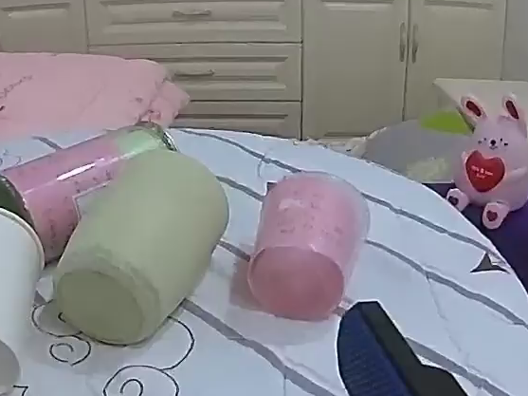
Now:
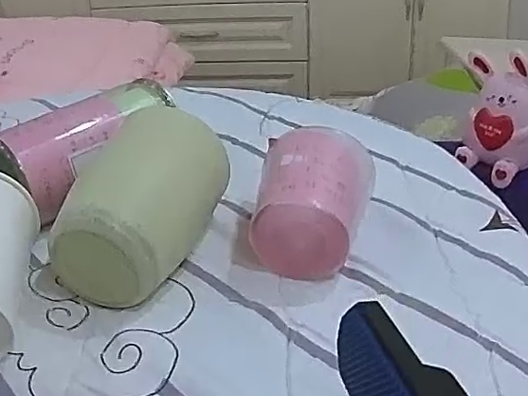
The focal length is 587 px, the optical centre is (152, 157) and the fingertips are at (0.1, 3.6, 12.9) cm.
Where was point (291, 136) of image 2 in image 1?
[289, 181]
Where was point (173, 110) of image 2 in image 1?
[175, 153]
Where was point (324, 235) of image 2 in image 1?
[321, 277]
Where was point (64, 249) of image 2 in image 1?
[69, 287]
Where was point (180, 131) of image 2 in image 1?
[181, 174]
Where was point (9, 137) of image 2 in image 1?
[13, 175]
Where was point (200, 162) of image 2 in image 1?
[200, 205]
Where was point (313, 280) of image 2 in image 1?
[310, 320]
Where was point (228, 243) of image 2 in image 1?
[227, 284]
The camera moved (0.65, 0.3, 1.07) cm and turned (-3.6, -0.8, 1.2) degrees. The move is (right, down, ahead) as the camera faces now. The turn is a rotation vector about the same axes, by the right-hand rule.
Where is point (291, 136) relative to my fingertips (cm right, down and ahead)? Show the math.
Match in image 1: (289, 181)
Lens distortion: small
Corrected for the turn = (289, 181) rotated by (3.6, 0.8, -1.2) degrees = (298, 141)
Disparity in x = 298 - 291 = 7 px, too small to triangulate
Depth by eye ~ 32.9 cm
Right of the camera = (x - centre x) * depth / focal length = (291 - 152) * 32.9 / 587 = 7.8 cm
Down from the camera = (y - centre y) * depth / focal length = (136 - 157) * 32.9 / 587 = -1.2 cm
From the fingertips = (right, down, depth) - fingertips = (7.8, -1.2, 32.9) - (0.1, 3.6, 12.9) = (7.7, -4.8, 20.0) cm
Would the fingertips close on that exact spot? no
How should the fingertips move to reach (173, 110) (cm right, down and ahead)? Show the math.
Match in image 1: (175, 153)
Lens distortion: small
Corrected for the turn = (175, 153) rotated by (3.6, 0.8, -1.2) degrees = (183, 115)
Disparity in x = 183 - 173 = 10 px
Pixels from centre = 183 - 152 = 31 px
Depth = (focal length * move right - pixels from centre * move ahead) / disparity = (587 * 0.65 - 31 * 1.07) / 10 = (381.55 - 33.17) / 10 = 348.38 / 10 = 34.8 cm
Right of the camera = (x - centre x) * depth / focal length = (173 - 152) * 34.8 / 587 = 1.2 cm
Down from the camera = (y - centre y) * depth / focal length = (110 - 157) * 34.8 / 587 = -2.8 cm
From the fingertips = (right, down, depth) - fingertips = (1.2, -2.8, 34.8) - (0.1, 3.6, 12.9) = (1.1, -6.4, 21.9) cm
Would the fingertips close on that exact spot? no
